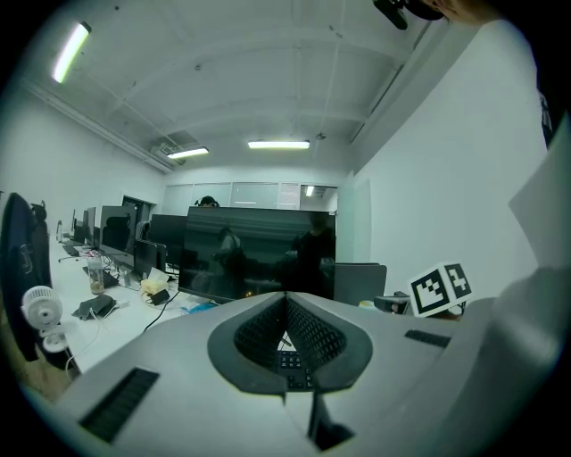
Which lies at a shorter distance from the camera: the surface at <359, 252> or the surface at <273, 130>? The surface at <359, 252>.
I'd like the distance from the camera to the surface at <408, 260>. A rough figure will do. 139 cm.
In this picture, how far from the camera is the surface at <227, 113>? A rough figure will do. 254 cm.
